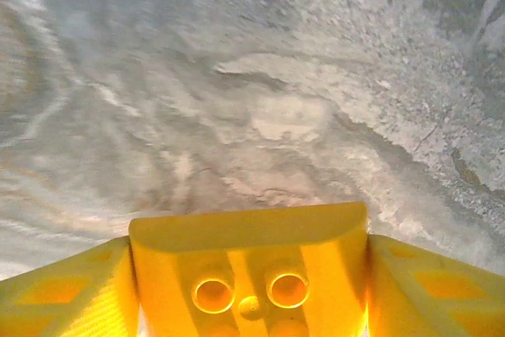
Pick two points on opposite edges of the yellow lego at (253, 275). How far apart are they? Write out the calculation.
True size: about 5.5 cm
Endpoints: (139, 284), (366, 268)
Apparent size = sqrt((366 - 139)^2 + (284 - 268)^2) = 228 px
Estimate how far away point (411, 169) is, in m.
0.111
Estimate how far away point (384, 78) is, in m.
0.104
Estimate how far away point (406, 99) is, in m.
0.106
